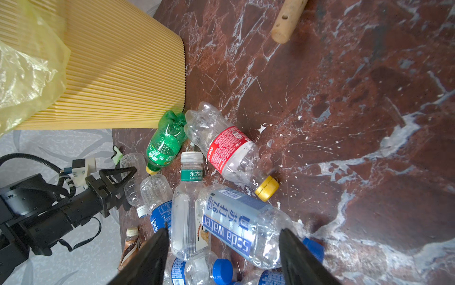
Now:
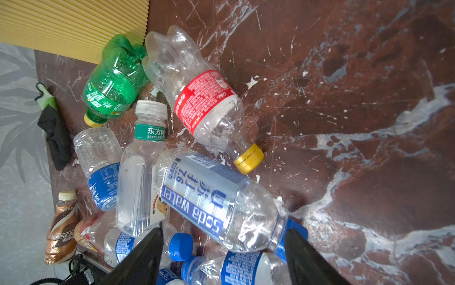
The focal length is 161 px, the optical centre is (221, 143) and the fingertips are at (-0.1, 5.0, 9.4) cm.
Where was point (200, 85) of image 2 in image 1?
[222, 139]
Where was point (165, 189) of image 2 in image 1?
[205, 218]
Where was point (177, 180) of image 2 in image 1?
[213, 210]
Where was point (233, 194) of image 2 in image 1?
[255, 218]
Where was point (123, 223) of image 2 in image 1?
[176, 249]
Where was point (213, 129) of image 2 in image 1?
[238, 167]
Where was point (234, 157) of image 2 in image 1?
[254, 188]
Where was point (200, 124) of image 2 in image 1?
[225, 166]
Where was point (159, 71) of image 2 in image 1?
[195, 133]
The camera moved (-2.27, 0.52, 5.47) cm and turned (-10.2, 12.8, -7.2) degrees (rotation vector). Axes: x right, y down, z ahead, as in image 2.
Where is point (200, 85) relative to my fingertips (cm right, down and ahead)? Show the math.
Same point in image 1: (222, 139)
Lens distortion: small, but non-square pixels can throw off triangulation
Depth ~ 14.4 cm
Right of the camera ~ -1.9 cm
Down from the camera ~ -4.9 cm
Offset = (right, down, depth) - fingertips = (-1.9, -4.9, 14.4) - (-0.1, 5.0, 9.4) = (-1.8, -9.9, 5.0) cm
Between the fingers? no
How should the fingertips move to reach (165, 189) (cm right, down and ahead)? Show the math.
Same point in image 1: (205, 218)
Lens distortion: small
With the camera's turn undone = (205, 218) rotated by (10.2, -12.8, 7.2) degrees = (162, 184)
Shift in y = 184 - 189 = -5 px, too small to triangulate
Depth ~ 17.2 cm
Right of the camera ~ -6.1 cm
Down from the camera ~ 4.5 cm
Offset = (right, down, depth) - fingertips = (-6.1, 4.5, 17.2) - (-0.1, 5.0, 9.4) = (-6.0, -0.5, 7.8) cm
Between the fingers? no
